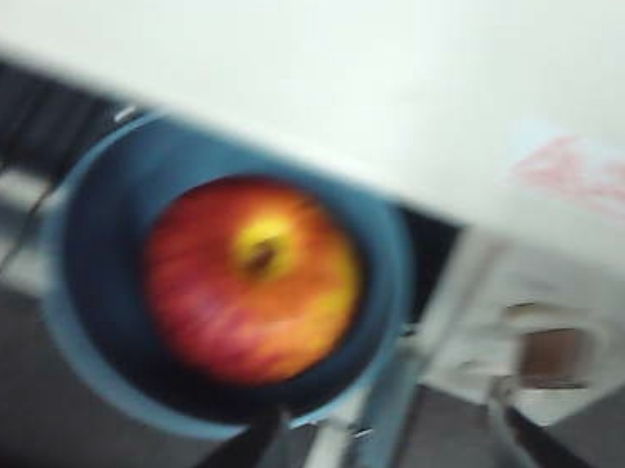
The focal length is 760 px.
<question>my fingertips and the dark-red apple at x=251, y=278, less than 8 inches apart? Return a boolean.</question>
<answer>true</answer>
